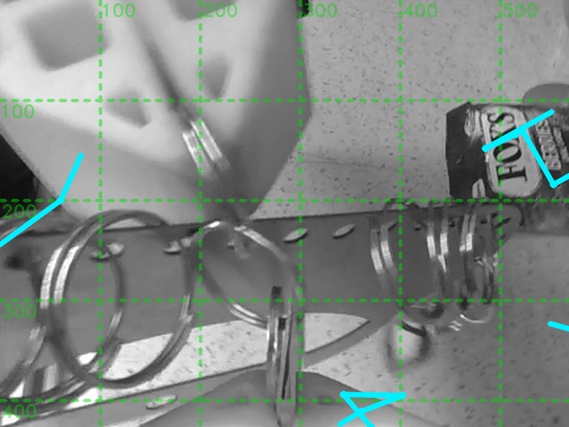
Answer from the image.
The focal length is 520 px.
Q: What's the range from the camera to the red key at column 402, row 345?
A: 31.6 centimetres.
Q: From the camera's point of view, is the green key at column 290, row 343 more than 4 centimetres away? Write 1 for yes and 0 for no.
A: 1
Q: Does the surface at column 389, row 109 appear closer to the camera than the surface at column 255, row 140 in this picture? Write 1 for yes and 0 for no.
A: 0
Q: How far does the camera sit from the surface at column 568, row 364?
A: 30.5 centimetres.
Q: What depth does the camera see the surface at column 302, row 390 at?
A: 8.3 centimetres.
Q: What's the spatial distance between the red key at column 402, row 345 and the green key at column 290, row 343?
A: 25.0 centimetres.
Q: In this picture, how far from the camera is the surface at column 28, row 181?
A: 41.2 centimetres.
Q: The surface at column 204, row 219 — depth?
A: 7.6 centimetres.
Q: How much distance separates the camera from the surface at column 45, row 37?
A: 7.2 centimetres.
